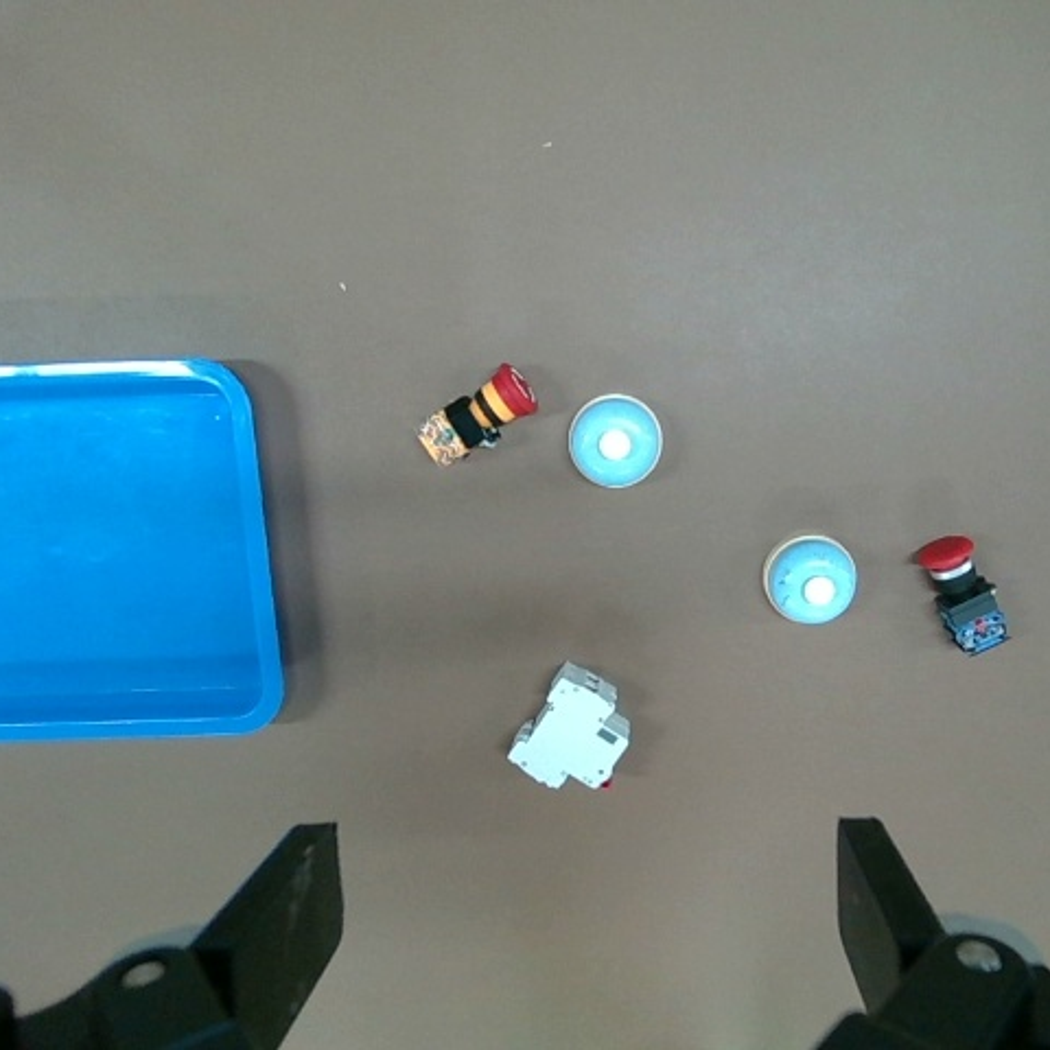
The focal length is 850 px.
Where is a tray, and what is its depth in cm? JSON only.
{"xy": [106, 596], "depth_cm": 61.0}
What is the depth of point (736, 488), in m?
0.593
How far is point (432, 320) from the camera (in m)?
0.575
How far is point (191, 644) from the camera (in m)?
0.616
